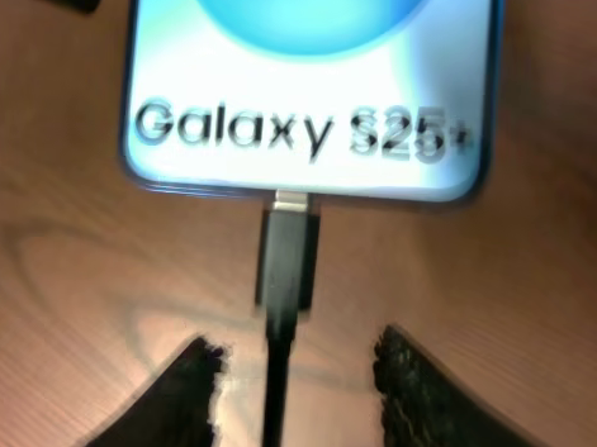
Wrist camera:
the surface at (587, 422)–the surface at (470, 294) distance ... 0.099 m
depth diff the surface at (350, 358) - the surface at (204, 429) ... 0.191 m
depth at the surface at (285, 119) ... 0.079 m
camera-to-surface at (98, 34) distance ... 0.330 m
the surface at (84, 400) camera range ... 0.286 m
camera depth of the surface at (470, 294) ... 0.272 m
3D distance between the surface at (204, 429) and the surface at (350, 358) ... 0.204 m
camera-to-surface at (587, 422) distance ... 0.254 m
